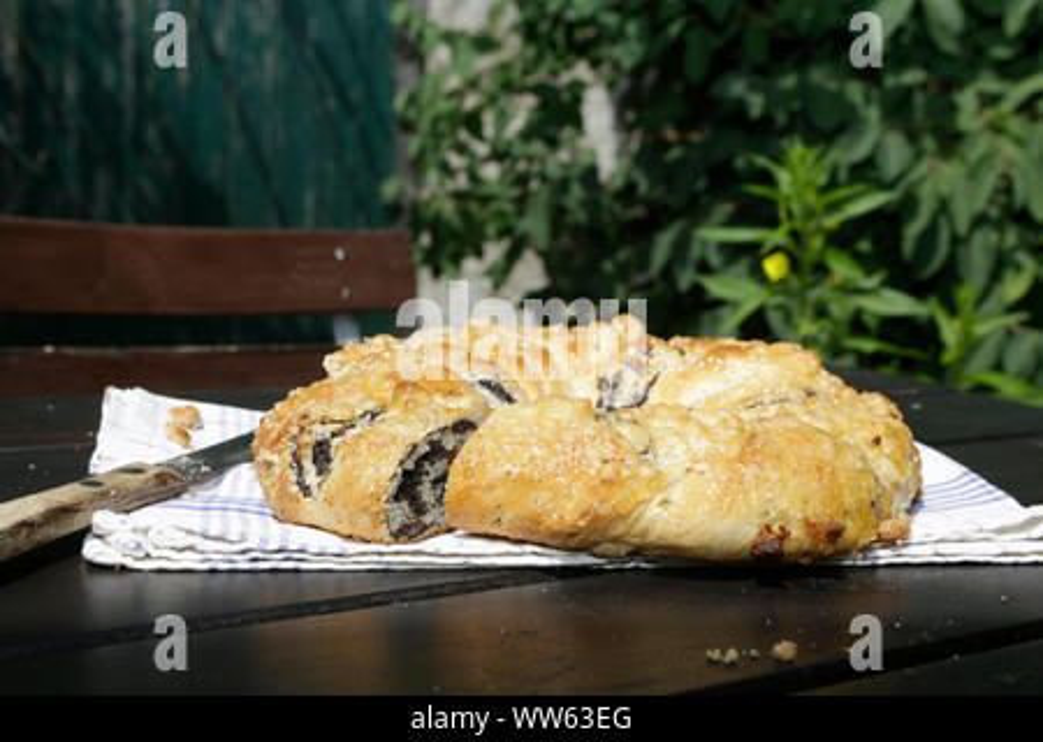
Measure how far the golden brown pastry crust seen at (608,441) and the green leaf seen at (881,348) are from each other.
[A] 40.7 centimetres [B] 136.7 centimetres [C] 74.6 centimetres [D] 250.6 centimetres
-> [C] 74.6 centimetres
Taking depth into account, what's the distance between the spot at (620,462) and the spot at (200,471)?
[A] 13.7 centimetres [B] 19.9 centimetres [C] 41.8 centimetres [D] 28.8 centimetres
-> [B] 19.9 centimetres
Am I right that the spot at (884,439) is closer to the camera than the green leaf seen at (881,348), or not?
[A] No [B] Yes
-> [B] Yes
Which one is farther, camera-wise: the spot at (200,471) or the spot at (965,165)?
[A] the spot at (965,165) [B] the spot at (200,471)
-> [A] the spot at (965,165)
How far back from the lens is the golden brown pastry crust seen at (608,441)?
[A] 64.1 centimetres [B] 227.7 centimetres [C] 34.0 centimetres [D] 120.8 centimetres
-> [A] 64.1 centimetres
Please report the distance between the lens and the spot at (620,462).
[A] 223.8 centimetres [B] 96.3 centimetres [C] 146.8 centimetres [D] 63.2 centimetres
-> [D] 63.2 centimetres
